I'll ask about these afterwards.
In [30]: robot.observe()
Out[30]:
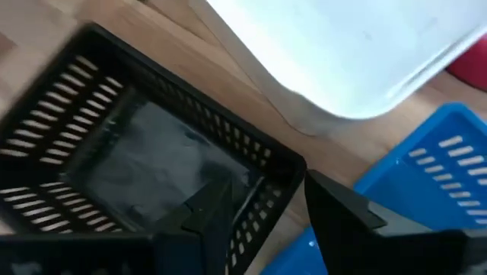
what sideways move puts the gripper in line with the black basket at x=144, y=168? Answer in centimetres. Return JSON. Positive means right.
{"right_cm": -8.8}

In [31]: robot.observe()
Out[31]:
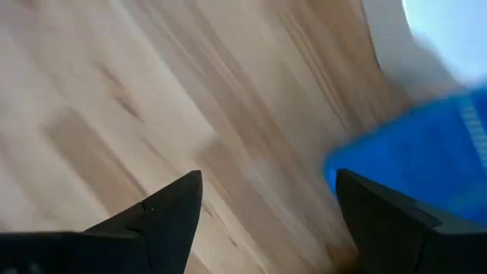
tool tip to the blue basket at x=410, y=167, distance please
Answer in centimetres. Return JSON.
{"estimate_cm": 19.0}

